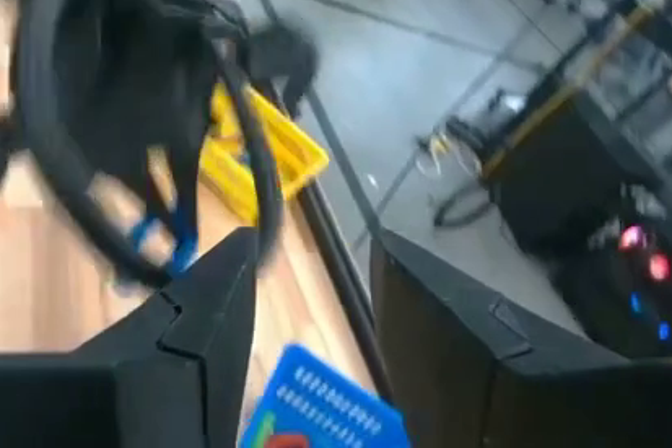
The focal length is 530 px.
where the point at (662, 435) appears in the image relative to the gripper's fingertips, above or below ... below
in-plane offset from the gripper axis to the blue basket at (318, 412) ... right 2.4 centimetres; down 26.4 centimetres
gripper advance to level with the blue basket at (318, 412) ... 20.9 centimetres
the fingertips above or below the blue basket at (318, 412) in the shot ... above
